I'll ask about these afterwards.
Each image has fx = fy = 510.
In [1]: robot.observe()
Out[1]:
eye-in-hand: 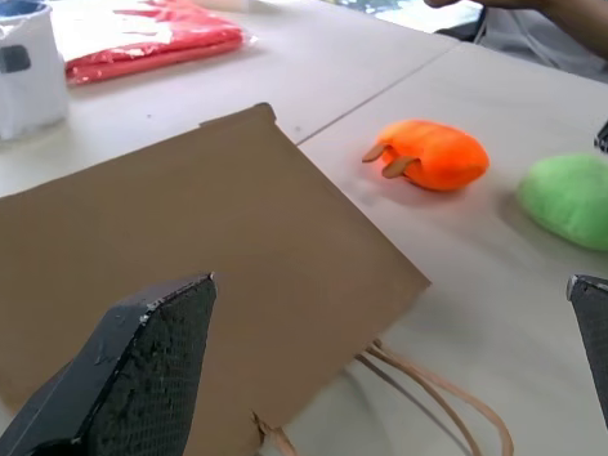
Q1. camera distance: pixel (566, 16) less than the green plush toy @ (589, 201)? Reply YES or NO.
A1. NO.

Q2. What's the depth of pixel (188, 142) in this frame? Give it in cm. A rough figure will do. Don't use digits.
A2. Twenty-eight centimetres.

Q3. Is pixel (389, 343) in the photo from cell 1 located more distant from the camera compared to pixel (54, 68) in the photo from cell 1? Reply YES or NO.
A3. NO.

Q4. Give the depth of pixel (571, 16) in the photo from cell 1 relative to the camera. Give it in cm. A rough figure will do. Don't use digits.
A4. Seventy-four centimetres.

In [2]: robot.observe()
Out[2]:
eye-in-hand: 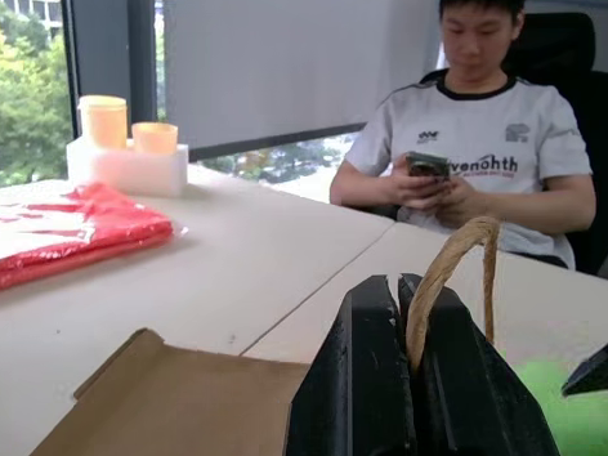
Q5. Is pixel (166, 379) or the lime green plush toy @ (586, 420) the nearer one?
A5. The lime green plush toy @ (586, 420).

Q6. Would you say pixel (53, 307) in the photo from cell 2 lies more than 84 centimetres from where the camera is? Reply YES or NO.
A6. NO.

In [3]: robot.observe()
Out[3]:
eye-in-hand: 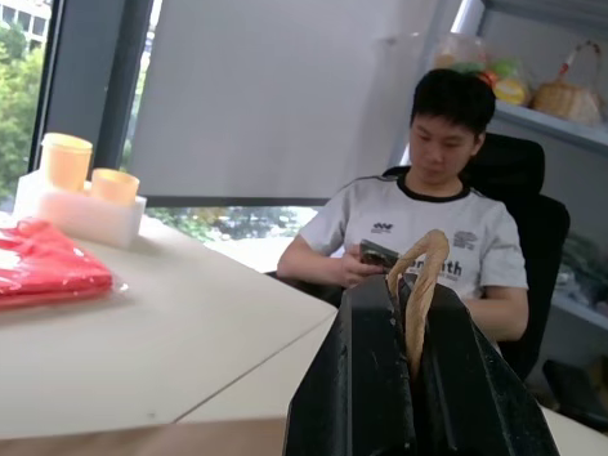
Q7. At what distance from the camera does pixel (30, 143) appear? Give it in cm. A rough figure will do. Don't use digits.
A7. One hundred fifteen centimetres.

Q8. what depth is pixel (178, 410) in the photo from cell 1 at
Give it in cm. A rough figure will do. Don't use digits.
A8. Eight centimetres.

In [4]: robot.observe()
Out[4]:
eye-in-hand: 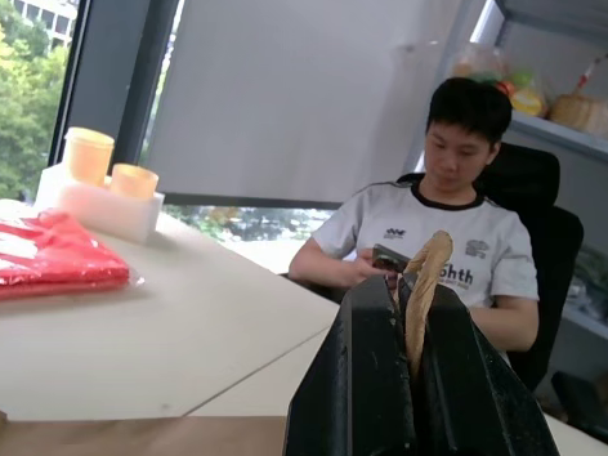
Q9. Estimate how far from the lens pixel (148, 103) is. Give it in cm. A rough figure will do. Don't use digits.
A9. One hundred five centimetres.

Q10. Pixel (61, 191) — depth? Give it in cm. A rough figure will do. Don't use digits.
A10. Sixty-seven centimetres.

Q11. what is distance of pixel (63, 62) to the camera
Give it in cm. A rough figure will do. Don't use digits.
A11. One hundred ten centimetres.

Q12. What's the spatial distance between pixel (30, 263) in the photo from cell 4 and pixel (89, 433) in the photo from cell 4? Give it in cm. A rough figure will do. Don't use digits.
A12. Twenty-five centimetres.

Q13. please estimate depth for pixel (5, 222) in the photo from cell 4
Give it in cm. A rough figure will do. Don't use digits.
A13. Fifty-six centimetres.

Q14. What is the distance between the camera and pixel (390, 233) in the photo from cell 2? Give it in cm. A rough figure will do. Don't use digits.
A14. Sixty-eight centimetres.

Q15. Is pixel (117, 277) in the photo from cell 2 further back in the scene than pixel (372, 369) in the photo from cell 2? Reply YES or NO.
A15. YES.

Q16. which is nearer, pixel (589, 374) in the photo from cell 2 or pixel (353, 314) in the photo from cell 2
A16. Pixel (353, 314) in the photo from cell 2.

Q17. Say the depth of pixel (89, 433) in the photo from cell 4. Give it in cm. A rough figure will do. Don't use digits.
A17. Thirty-one centimetres.

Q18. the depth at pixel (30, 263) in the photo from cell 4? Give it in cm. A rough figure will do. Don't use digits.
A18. Fifty centimetres.

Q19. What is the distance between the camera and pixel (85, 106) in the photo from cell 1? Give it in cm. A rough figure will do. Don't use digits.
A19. Forty-eight centimetres.

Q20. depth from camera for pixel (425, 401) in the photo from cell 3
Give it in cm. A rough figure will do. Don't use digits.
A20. Six centimetres.

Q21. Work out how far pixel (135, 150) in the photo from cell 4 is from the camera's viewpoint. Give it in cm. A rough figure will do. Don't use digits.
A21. One hundred six centimetres.

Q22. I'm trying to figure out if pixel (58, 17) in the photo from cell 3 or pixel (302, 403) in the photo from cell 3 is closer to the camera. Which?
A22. Pixel (302, 403) in the photo from cell 3.

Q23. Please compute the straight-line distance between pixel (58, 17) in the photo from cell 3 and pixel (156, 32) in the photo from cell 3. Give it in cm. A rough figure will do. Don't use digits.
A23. Twenty centimetres.

